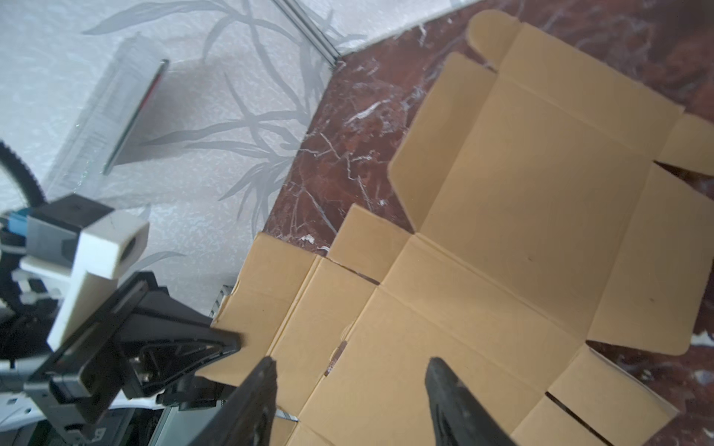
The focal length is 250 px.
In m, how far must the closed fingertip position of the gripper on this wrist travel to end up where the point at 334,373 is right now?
0.140

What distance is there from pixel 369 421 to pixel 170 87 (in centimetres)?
71.1

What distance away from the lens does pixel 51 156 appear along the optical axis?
48.7 cm

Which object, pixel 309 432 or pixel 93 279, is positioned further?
pixel 309 432

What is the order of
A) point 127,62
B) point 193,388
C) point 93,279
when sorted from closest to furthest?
point 93,279 → point 193,388 → point 127,62

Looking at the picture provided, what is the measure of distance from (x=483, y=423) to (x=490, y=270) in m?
0.145

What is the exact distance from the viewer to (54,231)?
0.451ft

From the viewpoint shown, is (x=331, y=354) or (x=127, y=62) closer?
(x=331, y=354)

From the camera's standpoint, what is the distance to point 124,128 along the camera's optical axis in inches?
18.22

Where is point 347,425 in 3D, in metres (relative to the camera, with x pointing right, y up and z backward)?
(0.000, -0.166, -0.222)

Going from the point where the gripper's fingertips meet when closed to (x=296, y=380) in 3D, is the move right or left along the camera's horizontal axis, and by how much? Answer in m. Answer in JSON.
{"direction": "left", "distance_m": 0.044}

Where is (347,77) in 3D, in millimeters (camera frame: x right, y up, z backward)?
(0, 354, -645)

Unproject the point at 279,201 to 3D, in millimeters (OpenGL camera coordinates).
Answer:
(-186, 59, -682)

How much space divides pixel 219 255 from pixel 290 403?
0.594 meters

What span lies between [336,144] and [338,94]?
163 mm

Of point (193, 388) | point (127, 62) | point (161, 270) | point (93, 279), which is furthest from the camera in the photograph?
point (161, 270)

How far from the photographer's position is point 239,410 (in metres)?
0.068

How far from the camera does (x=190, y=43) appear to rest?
1.884 feet

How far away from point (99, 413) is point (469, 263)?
27.7cm

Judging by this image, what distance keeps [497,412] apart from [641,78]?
1.054 feet

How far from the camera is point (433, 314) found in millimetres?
197

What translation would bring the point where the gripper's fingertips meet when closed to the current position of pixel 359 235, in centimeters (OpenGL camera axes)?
(1.0, 4.3, -10.0)

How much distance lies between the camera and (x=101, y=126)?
0.482 metres

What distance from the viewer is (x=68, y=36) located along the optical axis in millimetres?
465

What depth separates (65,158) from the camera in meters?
0.492

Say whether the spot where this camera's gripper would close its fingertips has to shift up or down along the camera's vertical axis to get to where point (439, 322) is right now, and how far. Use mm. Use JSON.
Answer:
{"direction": "down", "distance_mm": 21}

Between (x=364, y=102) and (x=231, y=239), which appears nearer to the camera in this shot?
(x=364, y=102)
